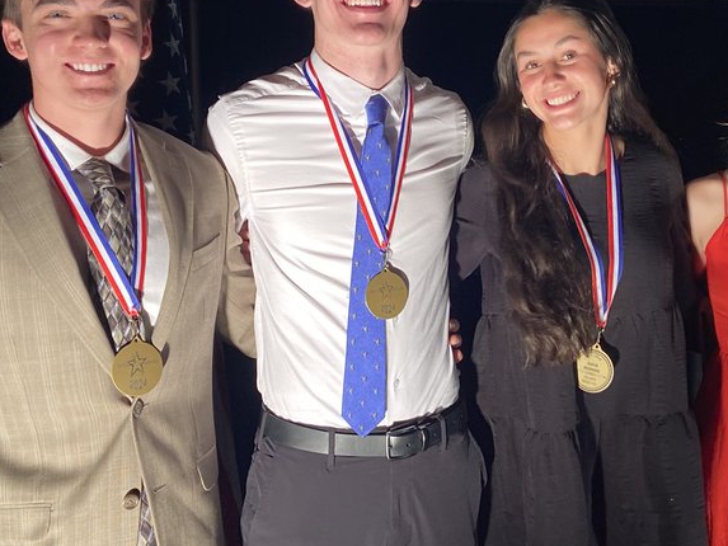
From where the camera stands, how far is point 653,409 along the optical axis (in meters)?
2.50

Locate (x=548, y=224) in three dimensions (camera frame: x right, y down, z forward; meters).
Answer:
(0.47, -0.12, 2.50)

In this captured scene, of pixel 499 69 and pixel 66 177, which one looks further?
pixel 499 69

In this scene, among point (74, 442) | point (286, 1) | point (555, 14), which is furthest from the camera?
point (286, 1)

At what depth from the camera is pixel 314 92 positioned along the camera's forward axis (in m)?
2.53

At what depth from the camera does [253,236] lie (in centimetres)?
252

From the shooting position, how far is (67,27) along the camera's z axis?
2151 mm

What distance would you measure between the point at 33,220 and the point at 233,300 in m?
0.70

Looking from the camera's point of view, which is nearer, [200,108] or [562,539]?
[562,539]

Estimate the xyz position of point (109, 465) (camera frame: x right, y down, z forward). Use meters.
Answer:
(-0.52, 0.40, 2.15)

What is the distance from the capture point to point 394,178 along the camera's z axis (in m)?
2.49

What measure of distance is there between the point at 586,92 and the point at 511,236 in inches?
16.3

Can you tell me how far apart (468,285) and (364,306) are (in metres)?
1.24

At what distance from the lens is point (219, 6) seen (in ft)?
11.5

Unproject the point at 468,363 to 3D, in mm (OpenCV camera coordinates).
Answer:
(361, 312, 3428)

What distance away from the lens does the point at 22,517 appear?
2.10m

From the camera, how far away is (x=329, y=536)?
7.93 ft

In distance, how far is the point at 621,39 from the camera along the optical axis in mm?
2612

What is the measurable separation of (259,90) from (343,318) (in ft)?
2.05

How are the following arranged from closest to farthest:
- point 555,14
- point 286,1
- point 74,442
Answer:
1. point 74,442
2. point 555,14
3. point 286,1

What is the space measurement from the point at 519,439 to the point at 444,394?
23 centimetres

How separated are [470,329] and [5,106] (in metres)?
1.69

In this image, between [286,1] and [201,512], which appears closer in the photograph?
[201,512]
